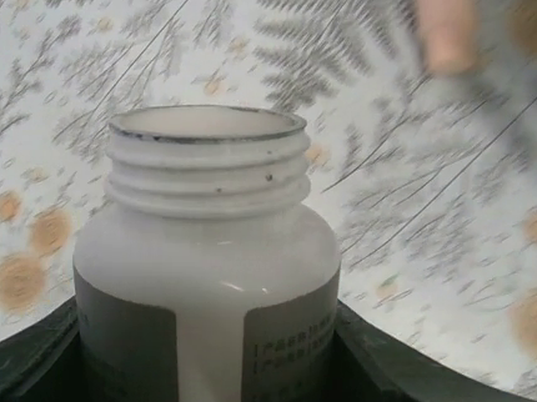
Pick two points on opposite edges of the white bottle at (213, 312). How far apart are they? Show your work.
True span ≈ 4.4 cm
Edges: (80, 312), (334, 312)
Span in pixels = 334 - 80 = 254 px
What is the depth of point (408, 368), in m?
0.085
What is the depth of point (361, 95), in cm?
32.8
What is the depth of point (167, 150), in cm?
8.0
